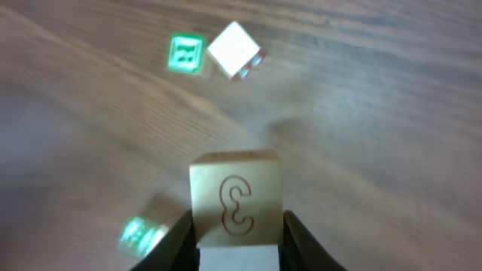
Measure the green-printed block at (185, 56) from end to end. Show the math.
Real size ≈ 2.9 cm
Endpoints: (183, 72), (188, 35)
Size in the image = √((188 - 183)² + (72 - 35)²) = 37 px
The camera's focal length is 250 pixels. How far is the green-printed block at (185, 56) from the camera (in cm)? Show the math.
Distance from the camera = focal length × real size / size in the image = 250 × 2.9 / 37 = 19.6 cm
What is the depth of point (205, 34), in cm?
21.6
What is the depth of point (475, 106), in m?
0.17
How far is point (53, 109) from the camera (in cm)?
26.3
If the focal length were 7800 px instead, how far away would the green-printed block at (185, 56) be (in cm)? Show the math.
Distance from the camera = focal length × real size / size in the image = 7800 × 2.9 / 37 = 611.4 cm
